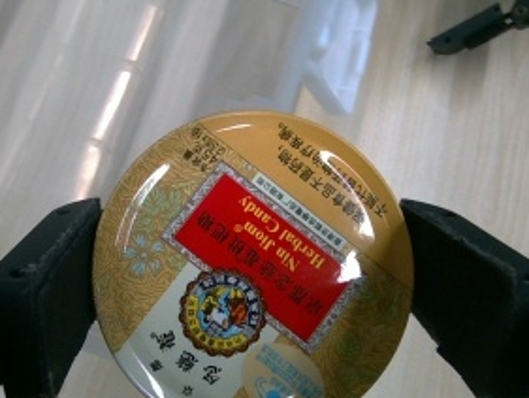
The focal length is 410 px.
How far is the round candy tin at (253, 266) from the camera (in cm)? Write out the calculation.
Actual span ~ 6.6 cm
Endpoints: (95, 266), (411, 266)
Apparent span = 411 - 95 = 316 px
Distance = focal length * actual span / apparent span = 410 * 6.6 / 316 = 8.6 cm
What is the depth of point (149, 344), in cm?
8.2
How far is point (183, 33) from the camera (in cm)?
26.7
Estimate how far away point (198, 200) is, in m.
0.08
